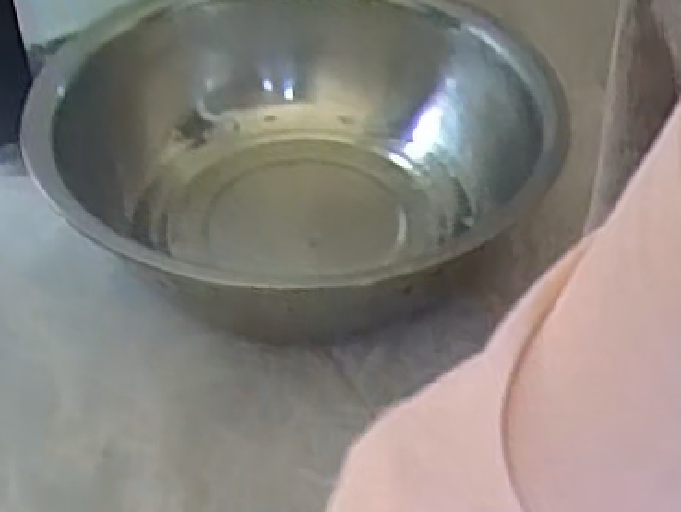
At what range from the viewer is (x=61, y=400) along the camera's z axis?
2.375 ft

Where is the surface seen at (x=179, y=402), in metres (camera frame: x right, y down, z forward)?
(-0.109, 0.099, 0.718)

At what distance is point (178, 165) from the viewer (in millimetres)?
832

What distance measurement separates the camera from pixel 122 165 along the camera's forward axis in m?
0.80

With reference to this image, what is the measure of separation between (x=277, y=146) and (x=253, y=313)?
205mm

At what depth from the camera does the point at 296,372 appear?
737mm

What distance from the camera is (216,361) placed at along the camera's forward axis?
0.74 meters

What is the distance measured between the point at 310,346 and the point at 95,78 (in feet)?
0.82

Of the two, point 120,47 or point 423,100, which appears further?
point 423,100

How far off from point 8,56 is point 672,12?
586 millimetres

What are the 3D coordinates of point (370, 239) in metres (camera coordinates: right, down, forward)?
(0.023, -0.013, 0.831)

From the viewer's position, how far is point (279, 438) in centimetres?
70.0

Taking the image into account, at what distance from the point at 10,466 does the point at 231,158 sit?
31.9 cm

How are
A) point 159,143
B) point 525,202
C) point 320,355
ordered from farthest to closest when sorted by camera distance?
point 159,143 → point 320,355 → point 525,202

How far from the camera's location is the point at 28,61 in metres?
0.86

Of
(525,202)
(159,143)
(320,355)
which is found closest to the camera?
(525,202)

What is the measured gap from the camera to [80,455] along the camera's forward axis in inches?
27.15

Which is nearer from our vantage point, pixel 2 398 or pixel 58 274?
pixel 2 398

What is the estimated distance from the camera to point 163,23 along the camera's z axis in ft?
2.74

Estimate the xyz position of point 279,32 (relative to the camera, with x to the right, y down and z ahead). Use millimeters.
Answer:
(-50, -185, 880)

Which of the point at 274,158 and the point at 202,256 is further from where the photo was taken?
the point at 274,158

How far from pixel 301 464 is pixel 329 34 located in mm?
383
